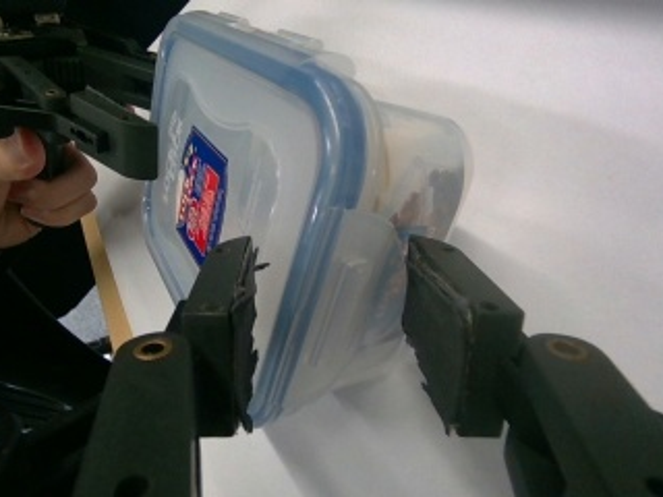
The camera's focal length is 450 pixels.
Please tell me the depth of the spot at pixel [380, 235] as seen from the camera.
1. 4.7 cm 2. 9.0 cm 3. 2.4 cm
2
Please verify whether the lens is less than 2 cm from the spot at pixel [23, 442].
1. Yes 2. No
2
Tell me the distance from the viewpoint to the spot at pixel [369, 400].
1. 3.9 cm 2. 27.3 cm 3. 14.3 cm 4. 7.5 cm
3
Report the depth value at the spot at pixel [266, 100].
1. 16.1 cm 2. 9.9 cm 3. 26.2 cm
2
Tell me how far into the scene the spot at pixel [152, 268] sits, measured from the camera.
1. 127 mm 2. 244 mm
2
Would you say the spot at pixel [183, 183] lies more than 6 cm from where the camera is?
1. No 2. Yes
2
